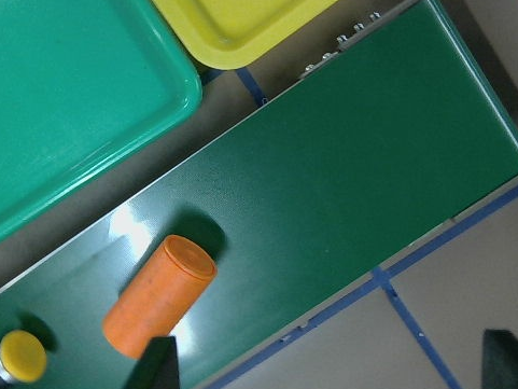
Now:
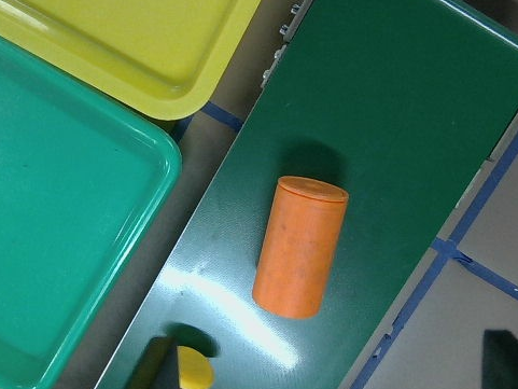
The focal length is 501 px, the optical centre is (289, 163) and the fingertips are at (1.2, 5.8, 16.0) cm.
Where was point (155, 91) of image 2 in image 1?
[205, 34]
